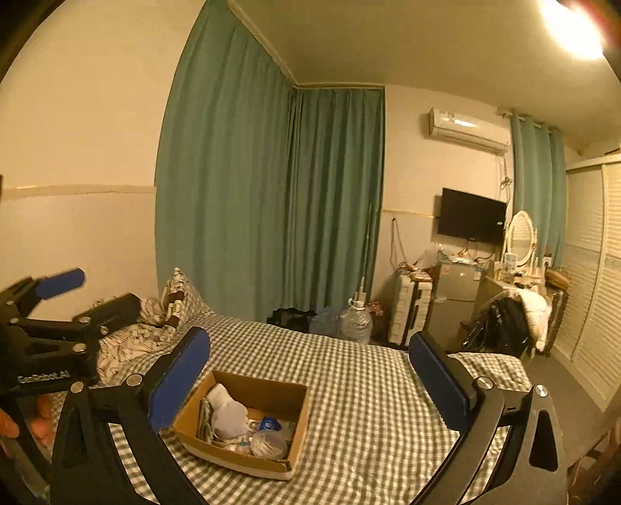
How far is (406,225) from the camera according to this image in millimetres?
2109

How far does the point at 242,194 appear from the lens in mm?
1545

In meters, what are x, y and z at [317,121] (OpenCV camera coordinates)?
(0.078, -1.450, 2.199)

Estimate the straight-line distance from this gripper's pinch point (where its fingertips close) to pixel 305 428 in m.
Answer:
0.40

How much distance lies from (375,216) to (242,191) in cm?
127.0

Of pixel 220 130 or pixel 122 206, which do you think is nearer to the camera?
pixel 122 206

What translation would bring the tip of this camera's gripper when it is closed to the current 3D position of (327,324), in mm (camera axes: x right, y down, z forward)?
(146, 490, 1791)

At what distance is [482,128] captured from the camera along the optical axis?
1572mm

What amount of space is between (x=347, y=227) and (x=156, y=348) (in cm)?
201.1

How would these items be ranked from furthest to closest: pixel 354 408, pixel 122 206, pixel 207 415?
pixel 122 206 → pixel 354 408 → pixel 207 415

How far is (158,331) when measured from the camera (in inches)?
24.36

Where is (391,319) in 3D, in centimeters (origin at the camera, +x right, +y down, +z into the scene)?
(69.6, 49.8, 191.2)

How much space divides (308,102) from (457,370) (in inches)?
107.15

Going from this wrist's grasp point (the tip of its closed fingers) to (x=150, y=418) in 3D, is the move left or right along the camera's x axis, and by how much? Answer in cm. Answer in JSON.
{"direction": "left", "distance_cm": 5.3}

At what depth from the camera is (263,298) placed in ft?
6.85

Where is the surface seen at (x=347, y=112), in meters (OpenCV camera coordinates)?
(0.391, -1.513, 2.101)

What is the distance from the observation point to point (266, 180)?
186.2 centimetres

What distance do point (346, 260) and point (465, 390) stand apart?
2.33m

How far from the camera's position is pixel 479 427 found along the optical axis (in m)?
0.04

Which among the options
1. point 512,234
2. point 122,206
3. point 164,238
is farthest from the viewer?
point 512,234

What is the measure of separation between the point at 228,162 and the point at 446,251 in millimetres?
1958

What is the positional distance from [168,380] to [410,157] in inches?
95.22

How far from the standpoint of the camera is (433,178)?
1.96m

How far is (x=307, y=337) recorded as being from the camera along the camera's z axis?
0.79 meters

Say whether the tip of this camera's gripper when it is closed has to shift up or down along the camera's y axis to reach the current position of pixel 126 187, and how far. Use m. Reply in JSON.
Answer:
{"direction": "up", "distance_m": 0.302}

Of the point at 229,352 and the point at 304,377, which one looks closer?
the point at 304,377

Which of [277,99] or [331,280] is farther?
[331,280]
